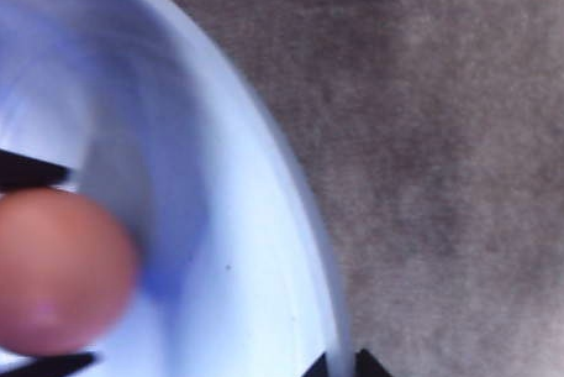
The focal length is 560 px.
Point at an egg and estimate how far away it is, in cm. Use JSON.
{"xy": [43, 270], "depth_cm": 14.6}
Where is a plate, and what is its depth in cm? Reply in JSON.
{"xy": [223, 286], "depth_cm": 15.0}
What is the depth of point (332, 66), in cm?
19.5
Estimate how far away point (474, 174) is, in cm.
17.1
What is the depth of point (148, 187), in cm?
16.3
